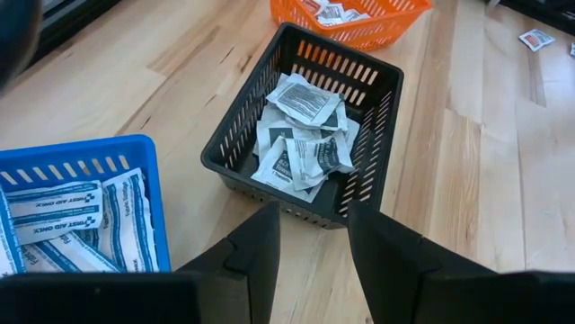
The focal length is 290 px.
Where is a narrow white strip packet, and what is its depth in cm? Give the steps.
Location: (58, 210)
Opposite edges: (53, 187), (61, 234)
Size in pixels = sqrt((61 - 53)**2 + (234 - 187)**2) = 48 px
True size ~ 2.8 cm
Depth = focal length * true size / size in pixels = 290 * 2.8 / 48 = 16.9 cm
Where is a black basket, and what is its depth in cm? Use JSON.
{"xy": [344, 71], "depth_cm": 26.5}
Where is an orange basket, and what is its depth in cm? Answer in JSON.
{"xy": [368, 34], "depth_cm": 30.4}
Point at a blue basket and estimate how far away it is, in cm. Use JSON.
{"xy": [48, 166], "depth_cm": 15.4}
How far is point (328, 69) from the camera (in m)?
0.27
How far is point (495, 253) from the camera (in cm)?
24.8
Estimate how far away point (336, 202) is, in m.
0.23
